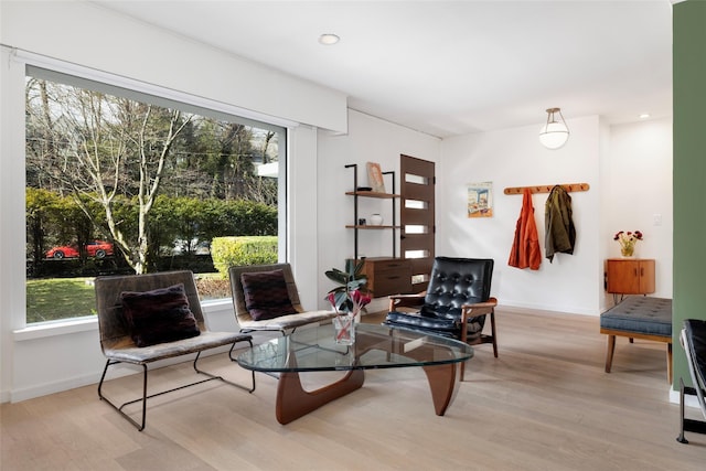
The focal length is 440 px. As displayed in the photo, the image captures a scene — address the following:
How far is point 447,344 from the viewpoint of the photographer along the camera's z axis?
273cm

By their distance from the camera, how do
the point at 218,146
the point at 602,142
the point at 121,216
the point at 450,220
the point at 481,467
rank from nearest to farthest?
the point at 481,467
the point at 121,216
the point at 218,146
the point at 602,142
the point at 450,220

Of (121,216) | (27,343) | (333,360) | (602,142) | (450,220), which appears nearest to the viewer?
(333,360)

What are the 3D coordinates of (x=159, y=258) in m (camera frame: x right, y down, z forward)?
(-1.71, 0.20, 3.85)

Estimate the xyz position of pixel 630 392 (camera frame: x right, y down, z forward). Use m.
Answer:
(1.90, 1.07, 2.99)

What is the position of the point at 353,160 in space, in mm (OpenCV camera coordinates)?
(7, -971, 5656)

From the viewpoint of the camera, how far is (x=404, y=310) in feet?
19.3

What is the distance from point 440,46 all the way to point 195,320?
2.99 metres

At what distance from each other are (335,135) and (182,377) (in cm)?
316

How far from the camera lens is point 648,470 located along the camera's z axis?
2.02 meters

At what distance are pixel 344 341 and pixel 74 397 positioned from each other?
6.14ft

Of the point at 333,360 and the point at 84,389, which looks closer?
the point at 333,360

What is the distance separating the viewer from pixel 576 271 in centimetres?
604

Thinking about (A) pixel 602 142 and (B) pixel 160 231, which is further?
(A) pixel 602 142

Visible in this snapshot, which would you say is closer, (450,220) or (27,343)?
(27,343)

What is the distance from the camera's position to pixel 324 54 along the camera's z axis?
12.8 feet

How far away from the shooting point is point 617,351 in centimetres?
402

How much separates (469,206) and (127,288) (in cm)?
531

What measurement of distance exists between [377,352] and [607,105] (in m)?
4.70

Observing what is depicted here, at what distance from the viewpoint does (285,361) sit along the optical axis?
2408 mm

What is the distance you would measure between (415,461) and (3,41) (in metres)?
3.42

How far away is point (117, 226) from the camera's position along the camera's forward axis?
11.7ft

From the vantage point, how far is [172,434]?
240cm
